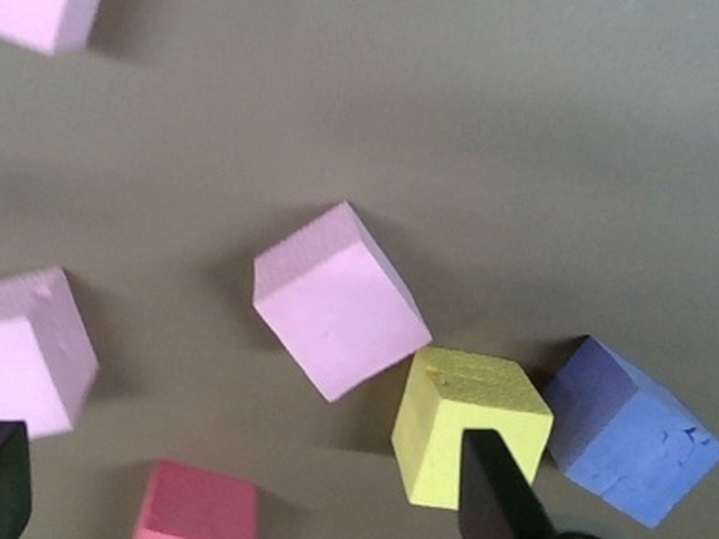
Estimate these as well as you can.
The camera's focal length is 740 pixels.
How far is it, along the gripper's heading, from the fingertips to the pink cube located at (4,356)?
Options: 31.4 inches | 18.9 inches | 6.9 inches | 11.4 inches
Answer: 6.9 inches
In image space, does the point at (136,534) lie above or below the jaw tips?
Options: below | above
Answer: below
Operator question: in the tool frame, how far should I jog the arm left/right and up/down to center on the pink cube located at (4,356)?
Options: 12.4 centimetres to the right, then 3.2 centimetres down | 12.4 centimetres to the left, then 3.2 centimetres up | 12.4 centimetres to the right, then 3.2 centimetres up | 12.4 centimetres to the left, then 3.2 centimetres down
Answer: 12.4 centimetres to the left, then 3.2 centimetres down
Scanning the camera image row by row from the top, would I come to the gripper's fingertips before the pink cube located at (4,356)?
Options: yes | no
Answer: no
